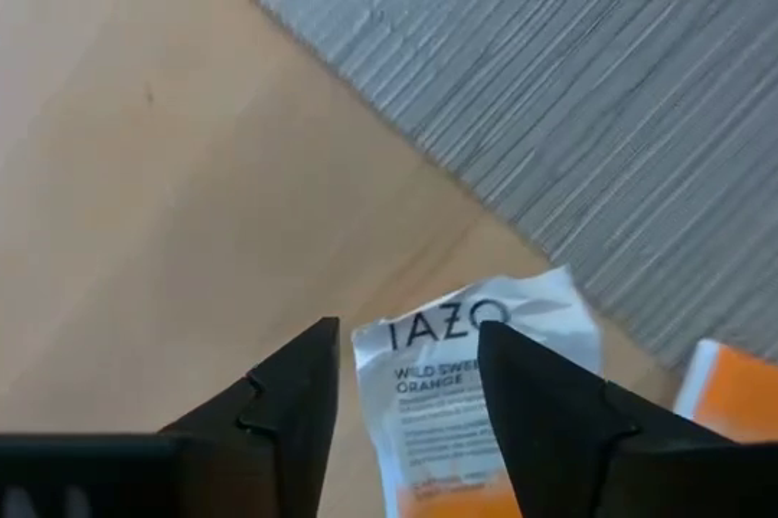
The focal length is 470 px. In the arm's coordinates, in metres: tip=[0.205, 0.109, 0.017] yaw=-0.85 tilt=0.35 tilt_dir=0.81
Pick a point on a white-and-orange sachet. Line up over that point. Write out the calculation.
White-and-orange sachet: pixel (467, 389)
Where the gripper would land: (417, 334)
Error right in the picture ≈ 0.014 m
Error up in the picture ≈ -0.015 m
Picture right, in the arm's axes = (cos(yaw), sin(yaw)) = (cos(-0.85), sin(-0.85)) = (0.660, -0.751)
Picture up, in the arm's axes = (-sin(yaw), cos(yaw)) = (0.751, 0.660)
Move = error right · picture right + error up · picture up = 0.014 · (0.660, -0.751) + (-0.015) · (0.751, 0.660) = (-0.002, -0.020) m
Goal = tip + move = (0.205, 0.109) + (-0.002, -0.020) = (0.203, 0.089) m
Distance to move = √((-0.002)² + (-0.020)²) = 0.02010 m
Lined up before moving (within 0.02 m)? 0.02010 ≥ 0.02, so no
